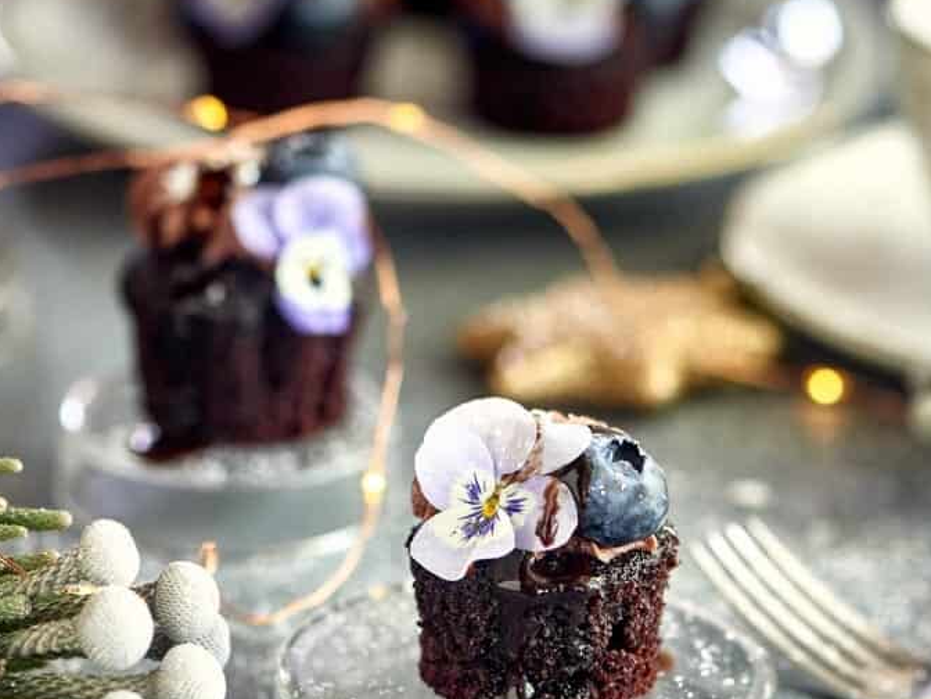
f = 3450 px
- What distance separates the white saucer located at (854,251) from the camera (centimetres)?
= 64
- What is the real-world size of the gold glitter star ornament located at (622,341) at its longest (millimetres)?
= 56
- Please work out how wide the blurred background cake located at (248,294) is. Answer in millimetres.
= 38
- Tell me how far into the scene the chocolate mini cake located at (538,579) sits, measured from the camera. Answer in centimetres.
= 46
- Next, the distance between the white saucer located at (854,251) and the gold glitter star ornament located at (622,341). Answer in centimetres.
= 7
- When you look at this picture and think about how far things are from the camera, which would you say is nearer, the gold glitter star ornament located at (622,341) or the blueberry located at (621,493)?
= blueberry
